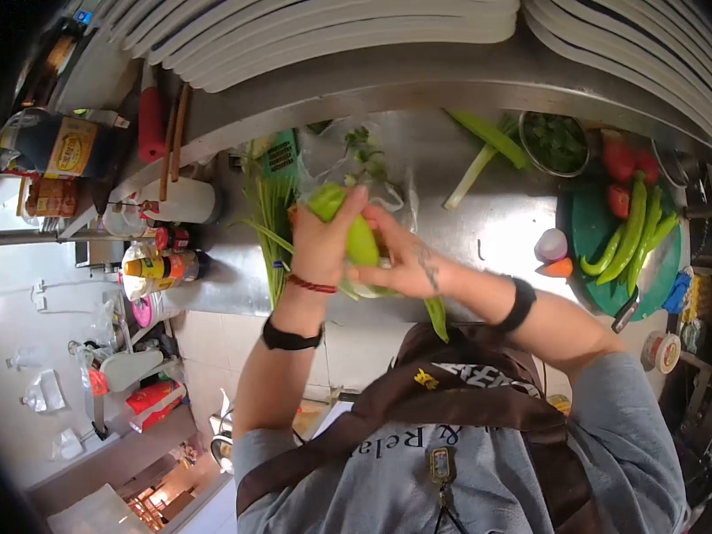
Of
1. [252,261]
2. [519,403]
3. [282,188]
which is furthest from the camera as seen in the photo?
[252,261]

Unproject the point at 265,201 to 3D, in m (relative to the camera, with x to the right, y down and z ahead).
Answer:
(-0.222, -0.158, 0.628)

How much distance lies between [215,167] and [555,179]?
35.09 inches

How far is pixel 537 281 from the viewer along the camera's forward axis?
19.80 inches

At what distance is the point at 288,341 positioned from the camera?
0.977 ft

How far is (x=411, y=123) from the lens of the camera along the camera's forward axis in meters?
0.508

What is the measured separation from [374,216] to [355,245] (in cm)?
4.3

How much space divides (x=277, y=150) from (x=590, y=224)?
2.498 feet

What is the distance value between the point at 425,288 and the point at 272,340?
0.181 m

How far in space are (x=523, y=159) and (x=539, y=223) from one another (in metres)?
0.146

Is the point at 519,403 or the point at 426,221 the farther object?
the point at 426,221

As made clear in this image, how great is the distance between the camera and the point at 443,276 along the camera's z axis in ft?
0.936

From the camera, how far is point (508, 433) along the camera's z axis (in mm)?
182

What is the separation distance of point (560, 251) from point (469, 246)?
0.658ft

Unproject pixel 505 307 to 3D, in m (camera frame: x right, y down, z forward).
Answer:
(0.161, 0.043, 0.263)

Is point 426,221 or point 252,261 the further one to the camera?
point 252,261

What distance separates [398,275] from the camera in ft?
0.973

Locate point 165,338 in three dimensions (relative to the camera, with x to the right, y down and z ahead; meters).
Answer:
(-1.655, 0.585, 1.879)

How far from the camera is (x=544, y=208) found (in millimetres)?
491

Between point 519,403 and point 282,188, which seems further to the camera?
point 282,188

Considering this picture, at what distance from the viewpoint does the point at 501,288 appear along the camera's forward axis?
266 mm

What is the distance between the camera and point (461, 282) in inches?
11.00

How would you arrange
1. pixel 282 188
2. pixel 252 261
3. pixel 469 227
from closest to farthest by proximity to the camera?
pixel 469 227
pixel 282 188
pixel 252 261
